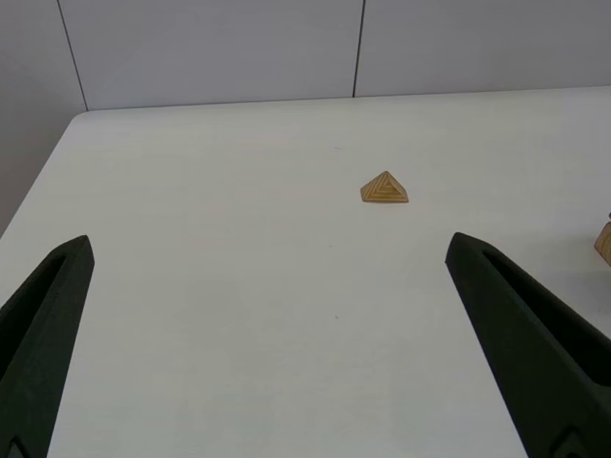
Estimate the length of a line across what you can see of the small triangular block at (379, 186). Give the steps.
True span: about 4.2 cm
Edges: (362, 186), (403, 186)
Apparent span = 403 - 362 = 41 px
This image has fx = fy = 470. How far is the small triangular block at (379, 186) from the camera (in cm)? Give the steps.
Depth = focal length * true span / apparent span = 470 * 4.2 / 41 = 48.1 cm
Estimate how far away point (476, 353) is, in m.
0.347
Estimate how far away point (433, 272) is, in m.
0.413
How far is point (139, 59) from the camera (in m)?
0.656
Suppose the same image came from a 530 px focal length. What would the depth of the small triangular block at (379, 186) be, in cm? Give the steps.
Depth = focal length * true span / apparent span = 530 * 4.2 / 41 = 54.3 cm
